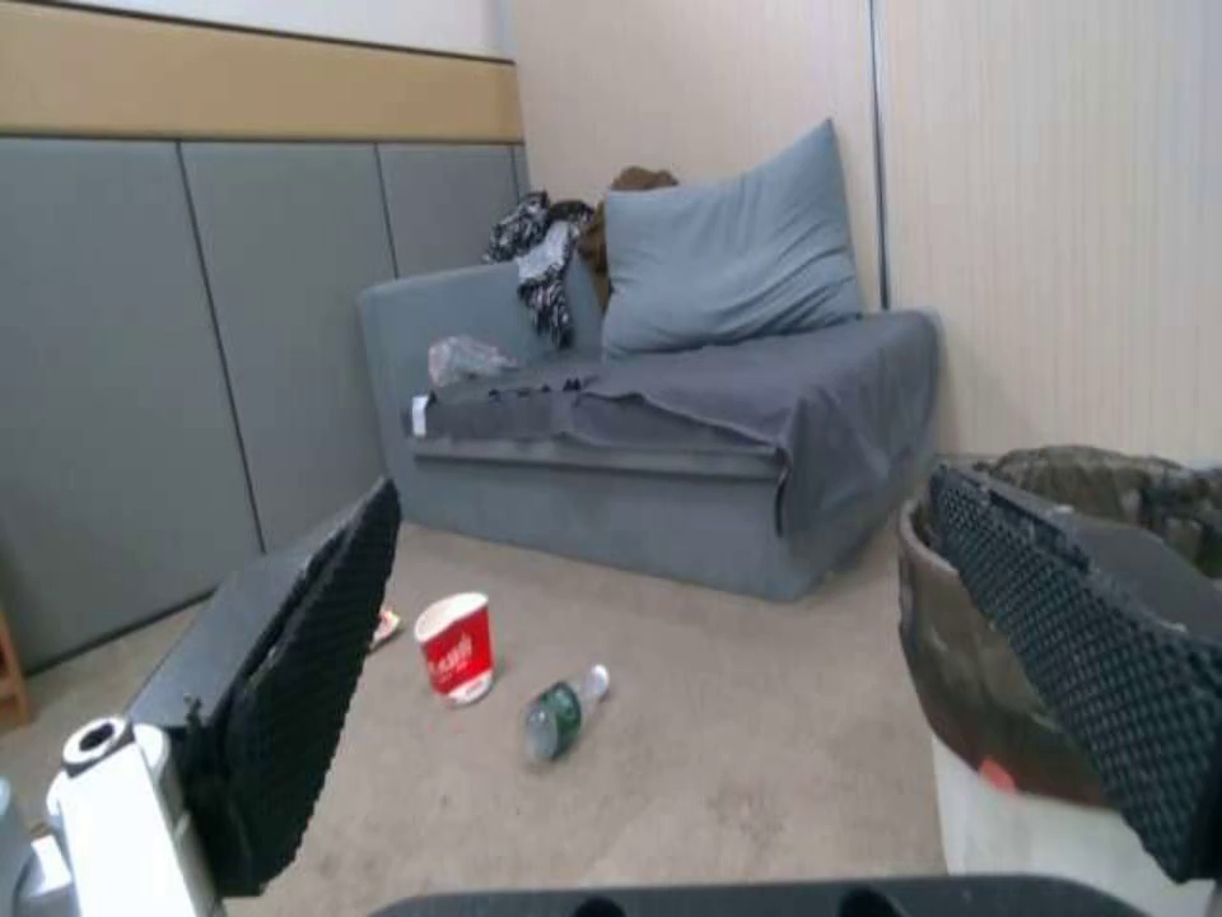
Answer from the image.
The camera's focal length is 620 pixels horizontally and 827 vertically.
Can you estimate how wide the cup at column 456, row 647 actually is? Answer: Approx. 10.0 centimetres.
